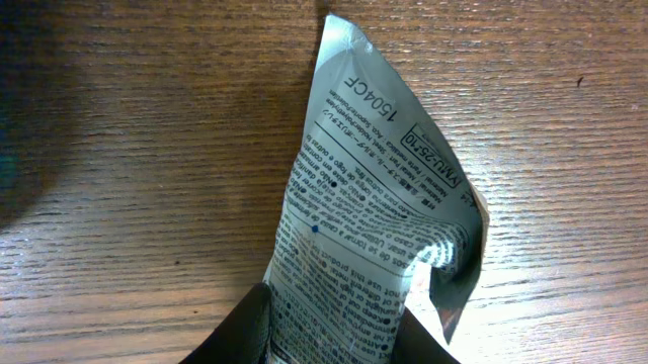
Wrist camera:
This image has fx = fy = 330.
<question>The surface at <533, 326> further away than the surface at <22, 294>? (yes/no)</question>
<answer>yes</answer>
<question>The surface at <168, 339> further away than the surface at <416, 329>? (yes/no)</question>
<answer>yes</answer>
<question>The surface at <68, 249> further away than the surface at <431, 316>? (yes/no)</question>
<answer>no</answer>
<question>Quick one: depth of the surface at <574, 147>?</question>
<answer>roughly 9.9 centimetres</answer>
